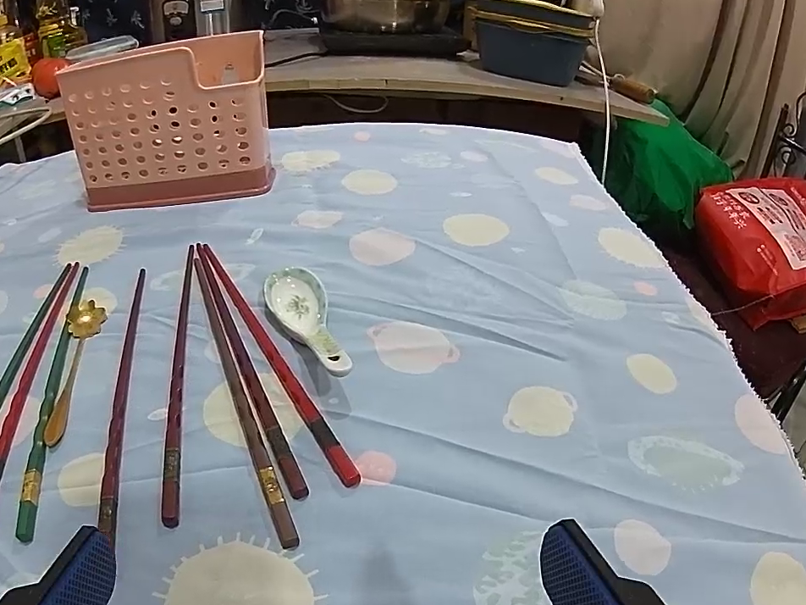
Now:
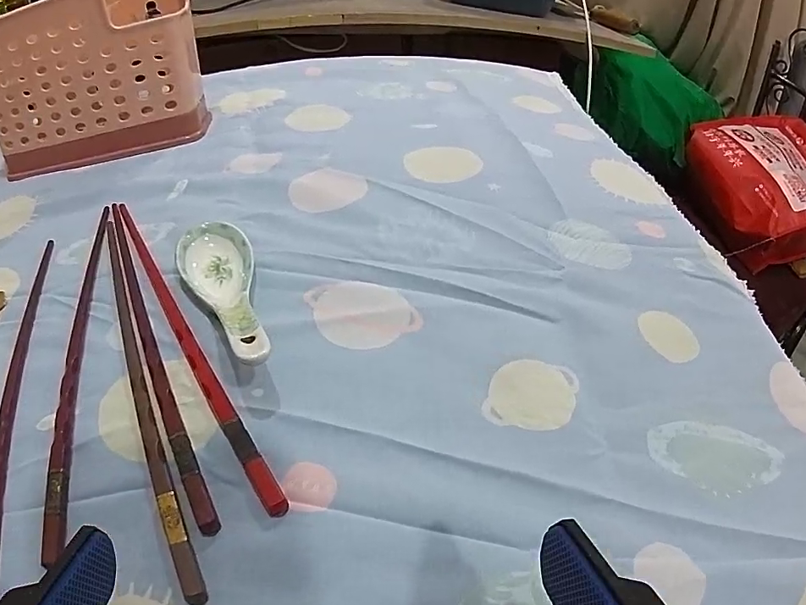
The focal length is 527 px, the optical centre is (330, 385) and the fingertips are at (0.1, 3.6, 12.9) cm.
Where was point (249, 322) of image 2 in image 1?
[333, 346]
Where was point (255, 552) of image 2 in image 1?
[335, 511]
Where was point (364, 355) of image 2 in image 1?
[414, 377]
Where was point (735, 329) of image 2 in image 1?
[708, 369]
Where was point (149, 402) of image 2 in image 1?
[247, 402]
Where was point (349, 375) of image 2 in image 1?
[403, 391]
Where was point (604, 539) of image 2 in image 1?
[592, 517]
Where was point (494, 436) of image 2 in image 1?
[512, 439]
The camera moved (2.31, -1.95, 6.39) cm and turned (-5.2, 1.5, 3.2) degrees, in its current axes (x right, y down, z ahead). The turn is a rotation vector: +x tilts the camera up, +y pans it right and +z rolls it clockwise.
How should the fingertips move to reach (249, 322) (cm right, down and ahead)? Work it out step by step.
Same point in image 1: (333, 346)
Lens distortion: small
Corrected for the turn = (333, 346) rotated by (5.2, -1.5, -3.2) degrees = (316, 298)
Parallax in x = 316 - 249 = 67 px
Pixels from centre = 316 - 330 = -14 px
Depth = (focal length * move right - pixels from centre * move ahead) / parallax = (527 * 2.31 - (-14) * 6.39) / 67 = (1217.37 - (-89.46)) / 67 = 1306.83 / 67 = 19.5 cm
Right of the camera = (x - centre x) * depth / focal length = (249 - 330) * 19.5 / 527 = -3.0 cm
Down from the camera = (y - centre y) * depth / focal length = (322 - 385) * 19.5 / 527 = -2.3 cm
Offset = (right, down, depth) - fingertips = (-3.0, -2.3, 19.5) - (0.1, 3.6, 12.9) = (-3.1, -5.9, 6.6) cm
If I closed now, would that point be between the fingertips? no
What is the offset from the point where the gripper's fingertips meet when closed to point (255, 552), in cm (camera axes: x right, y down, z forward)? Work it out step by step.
Same point in image 1: (335, 511)
Lens distortion: small
Corrected for the turn = (335, 511) rotated by (5.2, -1.5, -3.2) degrees = (327, 461)
Parallax in y = 461 - 552 = -91 px
Pixels from centre = 461 - 385 = 76 px
Depth = (focal length * move down - pixels from centre * move ahead) / parallax = (527 * (-1.95) - 76 * 6.39) / (-91) = (-1027.65 - 485.64) / (-91) = -1513.29 / (-91) = 16.6 cm
Right of the camera ~ -2.5 cm
Down from the camera ~ 5.5 cm
Offset = (right, down, depth) - fingertips = (-2.5, 5.5, 16.6) - (0.1, 3.6, 12.9) = (-2.6, 1.9, 3.7) cm
If I closed now, would that point be between the fingertips? no
